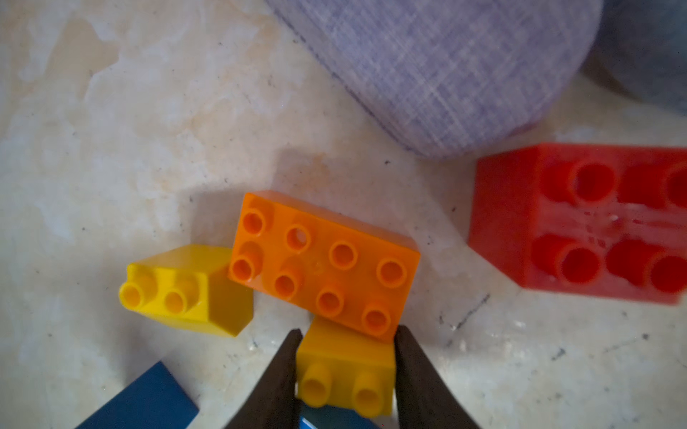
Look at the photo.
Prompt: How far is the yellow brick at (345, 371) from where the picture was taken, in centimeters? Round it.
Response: It's 7 cm away.

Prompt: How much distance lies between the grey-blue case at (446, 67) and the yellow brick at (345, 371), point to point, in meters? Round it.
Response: Somewhere around 0.08 m.

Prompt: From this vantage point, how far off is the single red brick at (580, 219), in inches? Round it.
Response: Approximately 2 in.

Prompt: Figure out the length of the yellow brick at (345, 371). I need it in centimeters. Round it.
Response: around 3 cm

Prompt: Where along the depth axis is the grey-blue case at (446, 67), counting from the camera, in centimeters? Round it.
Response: Close to 6 cm.

